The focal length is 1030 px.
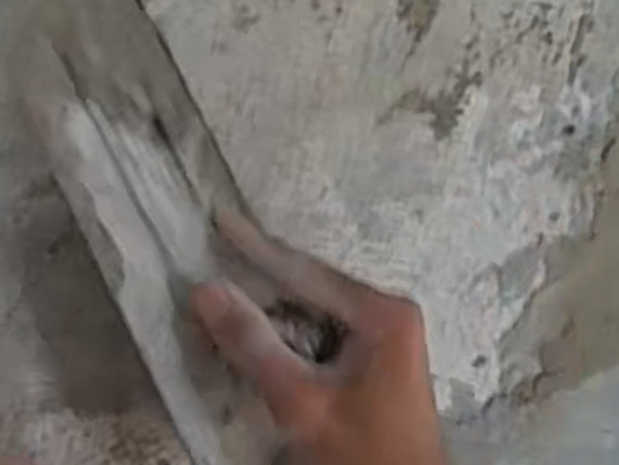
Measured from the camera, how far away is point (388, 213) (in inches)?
19.38

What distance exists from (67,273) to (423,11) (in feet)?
0.60

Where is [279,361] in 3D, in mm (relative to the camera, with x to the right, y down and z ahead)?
(-11, 49, 394)

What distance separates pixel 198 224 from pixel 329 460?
0.11 meters

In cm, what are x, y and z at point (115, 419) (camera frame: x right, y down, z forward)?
(-9.4, 9.1, 50.3)

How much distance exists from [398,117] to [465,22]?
0.166ft

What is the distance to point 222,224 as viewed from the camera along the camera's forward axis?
42.2cm

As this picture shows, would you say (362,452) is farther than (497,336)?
No

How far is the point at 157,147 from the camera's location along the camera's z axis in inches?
15.45

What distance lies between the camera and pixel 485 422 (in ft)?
2.05

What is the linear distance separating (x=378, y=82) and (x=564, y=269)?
0.19m

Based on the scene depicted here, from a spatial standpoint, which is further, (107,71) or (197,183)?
(197,183)

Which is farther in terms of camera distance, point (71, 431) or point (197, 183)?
point (71, 431)

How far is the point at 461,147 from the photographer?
484mm

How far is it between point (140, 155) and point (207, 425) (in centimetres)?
12.5

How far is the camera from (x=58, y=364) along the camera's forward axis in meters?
0.46

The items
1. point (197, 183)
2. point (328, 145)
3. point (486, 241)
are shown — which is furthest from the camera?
point (486, 241)

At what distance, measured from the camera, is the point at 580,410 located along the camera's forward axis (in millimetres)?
664

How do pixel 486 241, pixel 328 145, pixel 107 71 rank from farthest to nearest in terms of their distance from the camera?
pixel 486 241
pixel 328 145
pixel 107 71

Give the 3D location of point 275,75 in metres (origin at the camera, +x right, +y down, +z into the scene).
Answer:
(-0.014, -0.064, 0.419)

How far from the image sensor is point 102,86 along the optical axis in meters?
0.36

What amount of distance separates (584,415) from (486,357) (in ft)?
0.40

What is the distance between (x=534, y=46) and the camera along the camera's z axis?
0.46 meters
